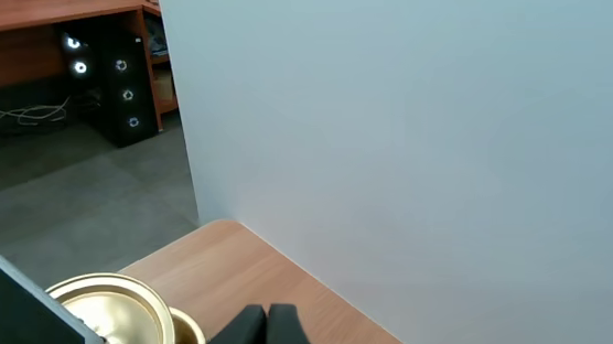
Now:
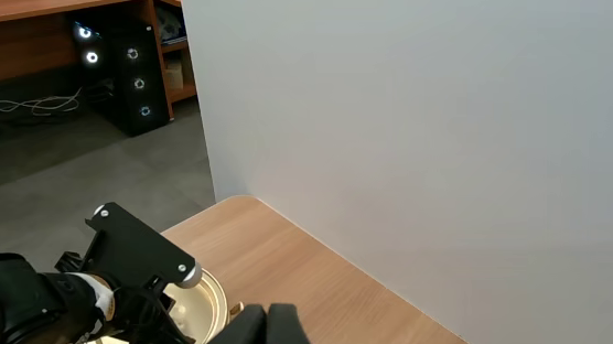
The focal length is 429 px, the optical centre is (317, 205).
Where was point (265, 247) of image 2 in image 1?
[247, 274]
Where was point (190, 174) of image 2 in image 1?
[178, 187]
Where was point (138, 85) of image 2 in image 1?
[126, 96]
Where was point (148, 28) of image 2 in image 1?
[137, 39]
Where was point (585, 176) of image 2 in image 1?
[561, 223]
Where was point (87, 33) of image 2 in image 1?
[76, 44]
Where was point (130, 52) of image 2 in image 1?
[119, 63]
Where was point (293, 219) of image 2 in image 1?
[276, 245]
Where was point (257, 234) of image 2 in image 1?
[239, 260]
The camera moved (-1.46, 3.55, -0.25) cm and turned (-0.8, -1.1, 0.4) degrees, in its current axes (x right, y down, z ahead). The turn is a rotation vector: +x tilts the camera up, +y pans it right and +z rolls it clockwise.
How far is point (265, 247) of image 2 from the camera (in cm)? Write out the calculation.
In image 1: (247, 274)
Lens distortion: small
With the camera's turn undone = (247, 274) rotated by (0.8, 1.1, -0.4) degrees = (256, 268)
Shift in y = 268 − 247 = 21 px
Pixels from centre = 268 − 205 = 63 px
Depth = (focal length × move down − pixels from centre × move ahead) / shift = (429 × 3.55 − 63 × (-0.25)) / 21 = (1522.95 − (-15.75)) / 21 = 1538.7 / 21 = 73.3 cm
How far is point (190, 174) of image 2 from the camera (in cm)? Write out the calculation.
In image 1: (178, 187)
Lens distortion: small
With the camera's turn undone = (178, 187) rotated by (0.8, 1.1, -0.4) degrees = (187, 182)
Shift in y = 182 − 174 = 8 px, too small to triangulate
Depth by eye ≈ 204.2 cm
